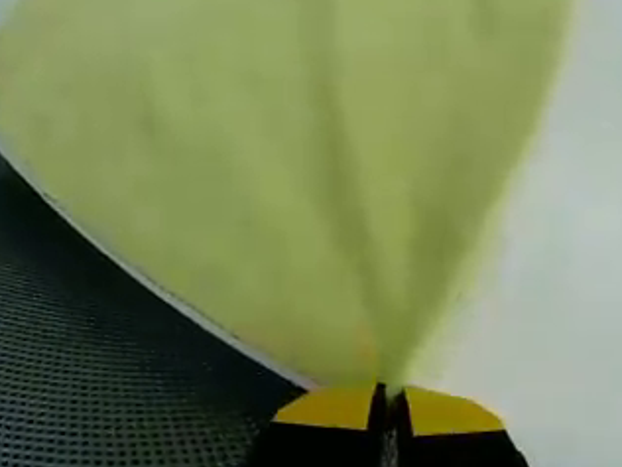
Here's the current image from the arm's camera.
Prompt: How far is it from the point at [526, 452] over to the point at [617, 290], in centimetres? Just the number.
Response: 6.0

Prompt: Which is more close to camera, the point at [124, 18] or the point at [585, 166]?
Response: point at [585, 166]

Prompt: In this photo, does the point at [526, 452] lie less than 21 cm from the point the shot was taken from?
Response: yes

